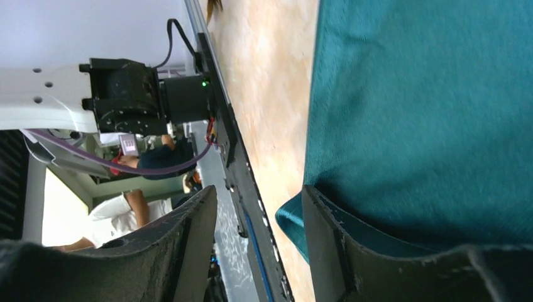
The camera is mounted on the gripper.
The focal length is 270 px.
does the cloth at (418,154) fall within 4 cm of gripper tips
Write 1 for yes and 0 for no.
0
